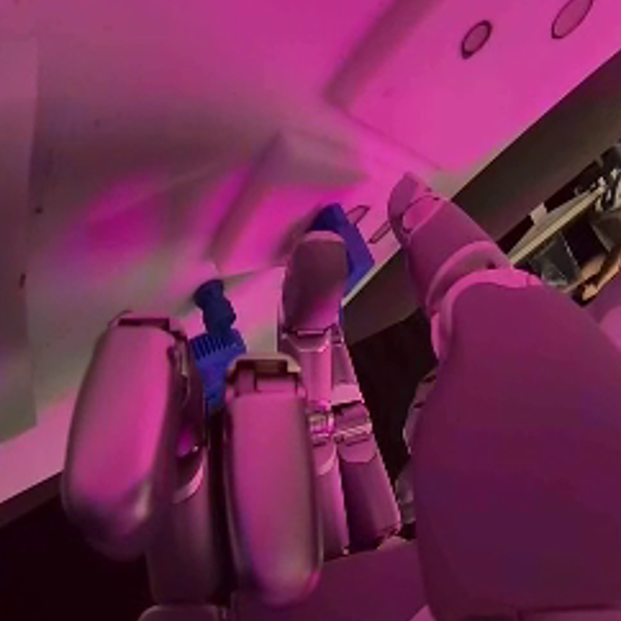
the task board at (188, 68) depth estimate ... 3 inches
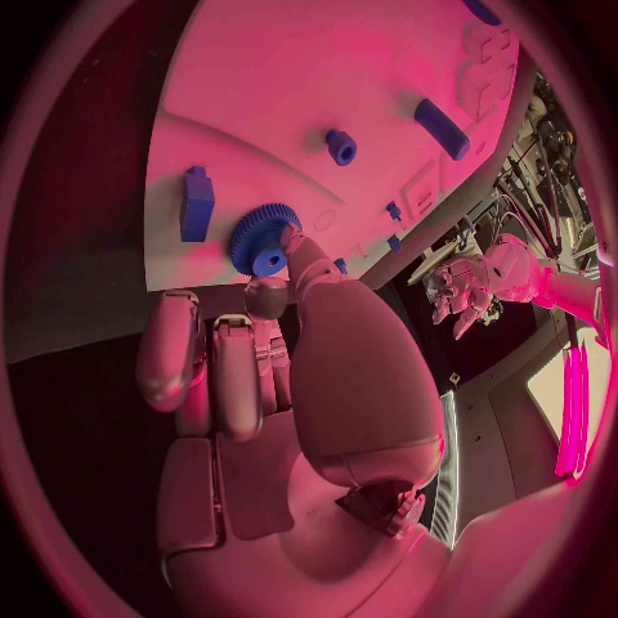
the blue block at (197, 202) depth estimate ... 2 inches
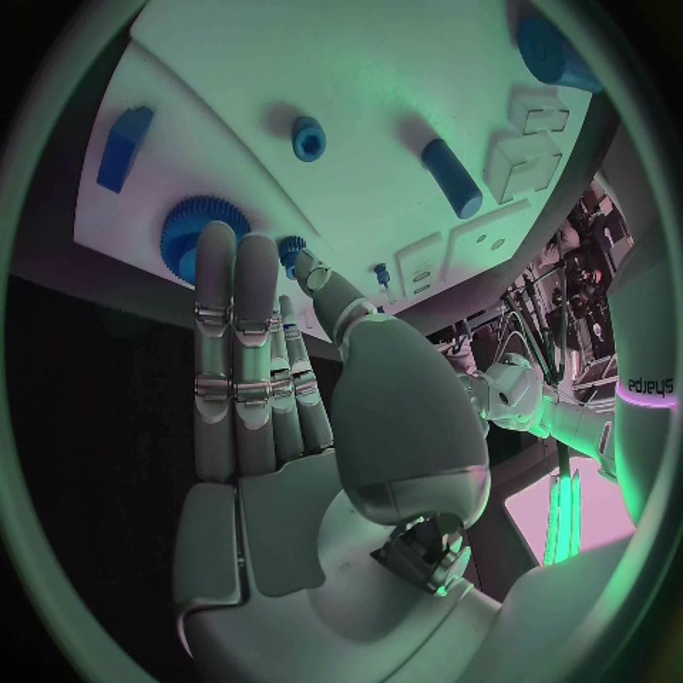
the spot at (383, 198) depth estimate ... 4 inches
